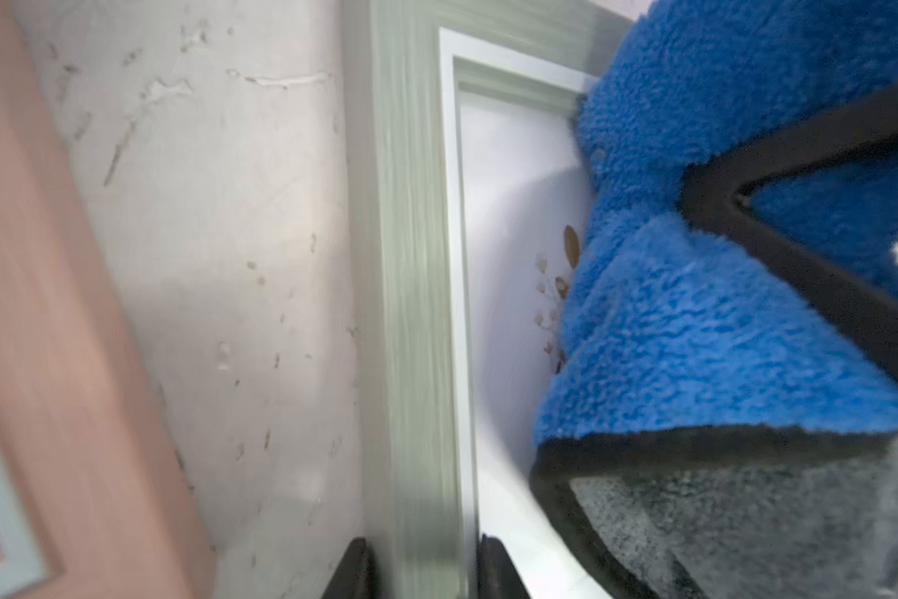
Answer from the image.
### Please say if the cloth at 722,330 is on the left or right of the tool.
Right.

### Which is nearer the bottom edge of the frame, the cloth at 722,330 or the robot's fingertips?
The robot's fingertips.

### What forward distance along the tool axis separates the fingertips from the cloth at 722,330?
0.5 centimeters.

